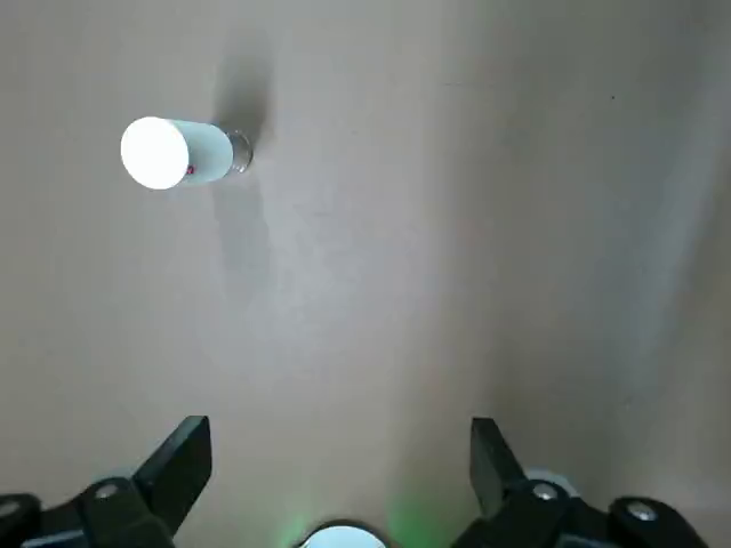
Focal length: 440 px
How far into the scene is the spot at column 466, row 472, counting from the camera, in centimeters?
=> around 65.9 cm
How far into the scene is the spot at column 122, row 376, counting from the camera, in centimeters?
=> around 63.9 cm
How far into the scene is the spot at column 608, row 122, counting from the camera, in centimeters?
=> around 51.4 cm
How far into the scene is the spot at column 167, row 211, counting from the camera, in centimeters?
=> around 56.7 cm
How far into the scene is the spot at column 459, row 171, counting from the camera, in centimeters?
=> around 53.7 cm
